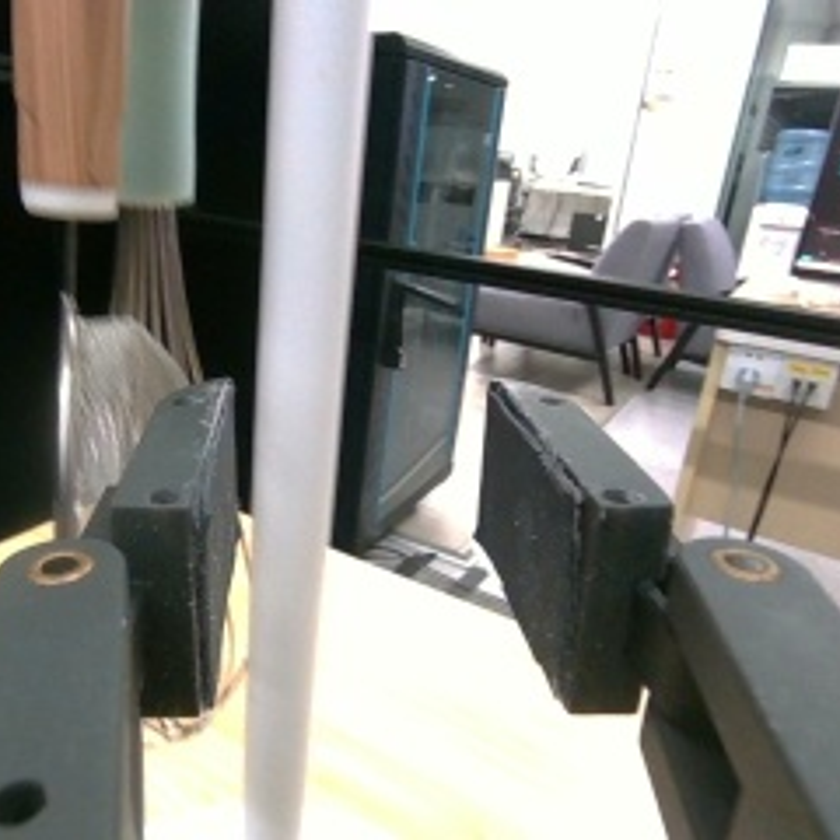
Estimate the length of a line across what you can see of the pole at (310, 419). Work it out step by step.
Real span: about 1.9 cm
Edges: (258, 417), (341, 421)
Apparent span = sqrt((341 - 258)^2 + (421 - 417)^2) = 83 px
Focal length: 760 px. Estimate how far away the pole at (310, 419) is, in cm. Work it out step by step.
Distance = focal length * real span / apparent span = 760 * 1.9 / 83 = 17.4 cm
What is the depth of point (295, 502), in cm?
17.7
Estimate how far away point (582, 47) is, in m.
4.355
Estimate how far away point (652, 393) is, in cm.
332.2
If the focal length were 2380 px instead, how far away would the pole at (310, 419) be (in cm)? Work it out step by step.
Distance = focal length * real span / apparent span = 2380 * 1.9 / 83 = 54.5 cm
